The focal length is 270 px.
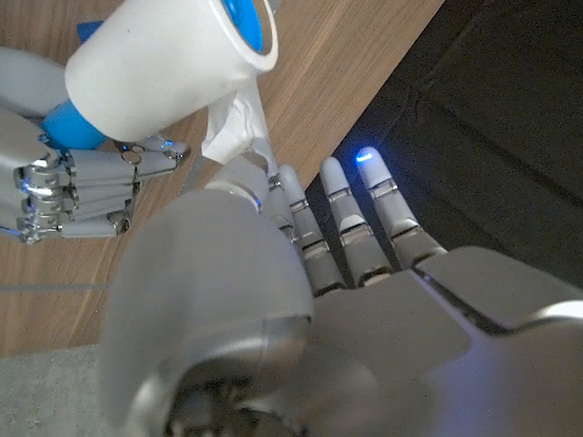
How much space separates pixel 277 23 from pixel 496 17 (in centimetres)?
30.9

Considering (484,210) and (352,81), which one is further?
(352,81)

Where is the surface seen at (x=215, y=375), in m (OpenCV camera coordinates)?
(-0.014, 0.026, 0.048)

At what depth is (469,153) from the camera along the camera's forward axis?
39.3cm

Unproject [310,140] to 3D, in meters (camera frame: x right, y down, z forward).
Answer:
(0.037, -0.139, 0.526)

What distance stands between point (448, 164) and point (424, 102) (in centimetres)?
10.8

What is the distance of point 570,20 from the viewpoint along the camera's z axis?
32.8 cm

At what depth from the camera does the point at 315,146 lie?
0.54m

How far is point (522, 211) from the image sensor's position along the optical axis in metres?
0.34

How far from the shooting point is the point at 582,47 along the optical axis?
0.32m

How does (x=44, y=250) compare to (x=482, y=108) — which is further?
(x=44, y=250)

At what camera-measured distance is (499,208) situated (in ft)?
1.19

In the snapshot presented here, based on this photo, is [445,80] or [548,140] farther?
[445,80]

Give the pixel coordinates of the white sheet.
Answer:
(233, 121)

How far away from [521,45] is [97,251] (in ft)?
2.35

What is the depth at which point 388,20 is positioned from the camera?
1.409 feet

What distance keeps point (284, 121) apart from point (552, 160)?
370 mm

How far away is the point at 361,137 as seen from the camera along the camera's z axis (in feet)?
1.75
